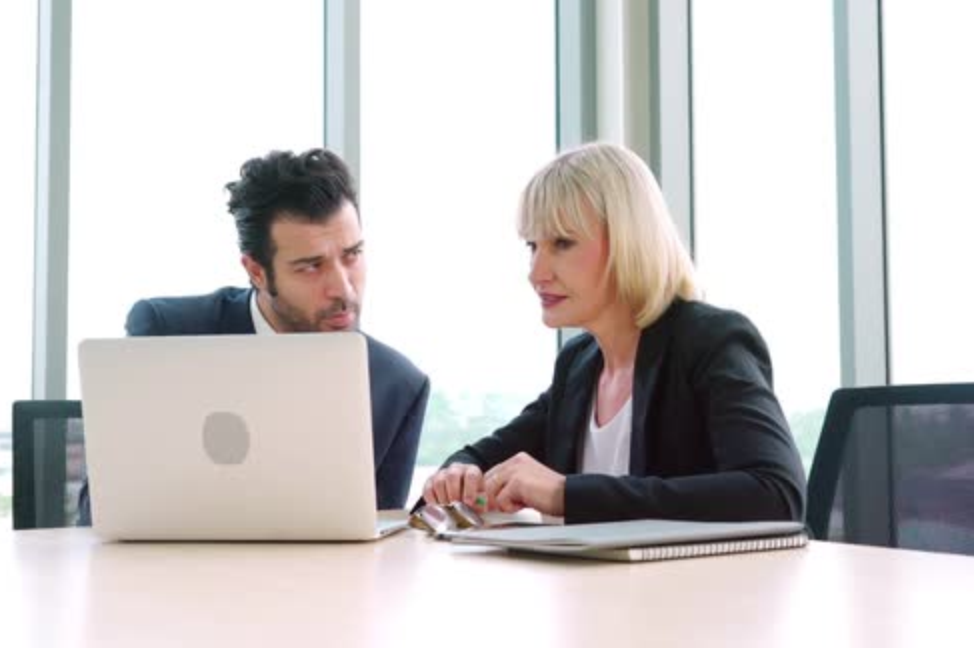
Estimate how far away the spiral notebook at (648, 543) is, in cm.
141.6
